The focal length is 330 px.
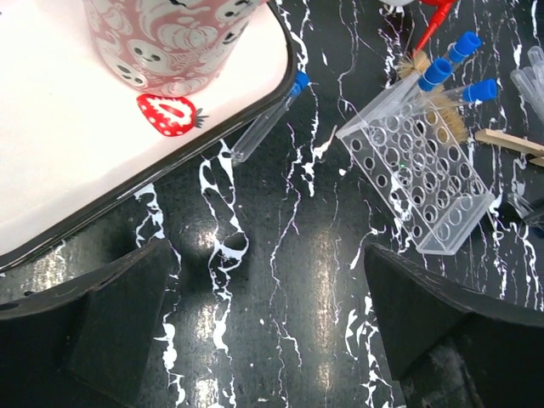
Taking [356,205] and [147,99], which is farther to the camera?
[356,205]

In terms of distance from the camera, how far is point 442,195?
308 millimetres

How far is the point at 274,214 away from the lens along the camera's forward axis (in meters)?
0.245

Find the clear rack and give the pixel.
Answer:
(416, 171)

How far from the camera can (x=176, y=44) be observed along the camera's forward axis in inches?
6.00

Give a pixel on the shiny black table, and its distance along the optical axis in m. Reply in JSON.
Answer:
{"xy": [280, 340], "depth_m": 0.239}

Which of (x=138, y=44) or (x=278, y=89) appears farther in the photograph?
(x=278, y=89)

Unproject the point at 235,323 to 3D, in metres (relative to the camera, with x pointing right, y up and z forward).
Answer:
(-0.026, -0.080, 0.228)

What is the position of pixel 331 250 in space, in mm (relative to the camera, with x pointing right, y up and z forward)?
(46, -34, 262)

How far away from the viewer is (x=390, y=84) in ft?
0.981

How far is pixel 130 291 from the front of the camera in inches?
4.14

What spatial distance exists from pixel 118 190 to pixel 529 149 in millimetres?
407

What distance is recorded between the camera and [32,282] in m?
0.185

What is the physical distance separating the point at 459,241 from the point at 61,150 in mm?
289

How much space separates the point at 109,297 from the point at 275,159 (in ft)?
0.577

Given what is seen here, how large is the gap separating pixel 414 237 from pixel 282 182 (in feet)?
0.434

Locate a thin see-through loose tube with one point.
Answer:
(267, 120)

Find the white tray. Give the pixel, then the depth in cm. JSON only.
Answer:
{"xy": [51, 195], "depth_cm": 18.4}

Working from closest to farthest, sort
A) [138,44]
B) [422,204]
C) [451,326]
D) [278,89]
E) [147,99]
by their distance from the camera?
[451,326], [138,44], [147,99], [278,89], [422,204]

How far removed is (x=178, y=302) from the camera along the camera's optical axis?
215mm

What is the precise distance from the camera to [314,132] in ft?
0.867
